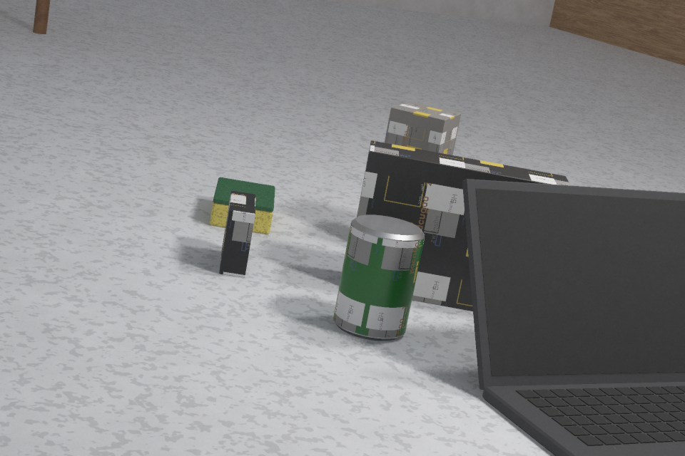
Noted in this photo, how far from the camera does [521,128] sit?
268.2cm

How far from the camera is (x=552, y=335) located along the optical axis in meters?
1.231

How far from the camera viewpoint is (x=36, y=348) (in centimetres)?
111.6

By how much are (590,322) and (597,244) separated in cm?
7.9

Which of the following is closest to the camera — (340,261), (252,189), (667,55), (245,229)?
(245,229)

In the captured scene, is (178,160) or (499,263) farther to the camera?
(178,160)

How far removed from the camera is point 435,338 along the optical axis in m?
1.324

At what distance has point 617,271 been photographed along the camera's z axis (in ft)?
4.211

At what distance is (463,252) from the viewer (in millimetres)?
1417

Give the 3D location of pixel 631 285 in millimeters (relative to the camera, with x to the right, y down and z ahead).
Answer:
(285, 57, 1288)

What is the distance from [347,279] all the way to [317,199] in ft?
1.724

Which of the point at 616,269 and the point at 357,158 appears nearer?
the point at 616,269

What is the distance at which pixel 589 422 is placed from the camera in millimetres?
1143

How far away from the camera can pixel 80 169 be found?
1725 mm

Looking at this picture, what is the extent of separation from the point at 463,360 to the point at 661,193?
10.65 inches

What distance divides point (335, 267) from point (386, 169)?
0.527 feet

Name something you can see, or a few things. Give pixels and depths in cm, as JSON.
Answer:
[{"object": "box", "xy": [237, 234], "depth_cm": 139.2}]

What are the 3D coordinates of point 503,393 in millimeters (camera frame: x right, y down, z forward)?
(145, 149, 1176)
